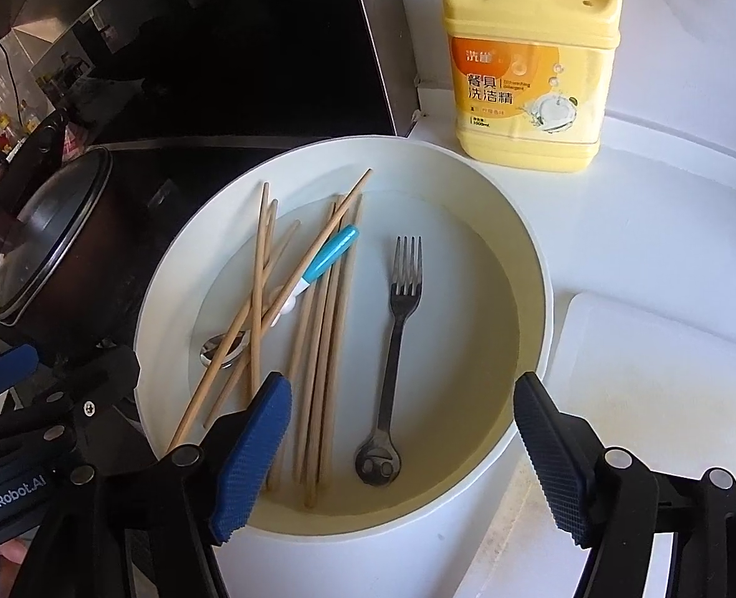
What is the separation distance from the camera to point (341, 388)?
254mm

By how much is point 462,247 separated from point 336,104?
210mm

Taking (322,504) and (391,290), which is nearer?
(322,504)

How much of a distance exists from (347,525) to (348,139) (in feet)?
0.89

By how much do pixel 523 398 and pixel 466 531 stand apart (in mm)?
159

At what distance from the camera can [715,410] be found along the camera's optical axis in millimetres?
177

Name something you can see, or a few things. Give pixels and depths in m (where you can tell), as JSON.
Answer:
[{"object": "white basin", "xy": [532, 264], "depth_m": 0.209}, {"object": "yellow dish-soap bottle", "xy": [532, 58], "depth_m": 0.224}, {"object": "white cutting board", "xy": [699, 425], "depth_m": 0.178}, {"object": "metal fork", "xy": [397, 326], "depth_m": 0.263}, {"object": "glass lid", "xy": [45, 239]}, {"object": "blue-and-white handle", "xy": [326, 254], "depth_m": 0.281}]

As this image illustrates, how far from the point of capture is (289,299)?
28.1cm

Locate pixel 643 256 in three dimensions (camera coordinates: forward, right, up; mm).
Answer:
(259, 228, 34)

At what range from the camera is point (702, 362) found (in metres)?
0.20

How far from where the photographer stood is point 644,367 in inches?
8.36

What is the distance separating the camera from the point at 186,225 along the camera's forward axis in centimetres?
29.1

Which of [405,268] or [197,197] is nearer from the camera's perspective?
[405,268]

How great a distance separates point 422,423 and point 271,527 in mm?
112

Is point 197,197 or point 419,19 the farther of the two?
point 197,197

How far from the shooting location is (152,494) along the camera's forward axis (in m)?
0.06

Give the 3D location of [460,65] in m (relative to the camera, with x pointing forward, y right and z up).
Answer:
(0.259, 0.070, 0.187)

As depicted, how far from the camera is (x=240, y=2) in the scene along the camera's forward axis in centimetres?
27.5
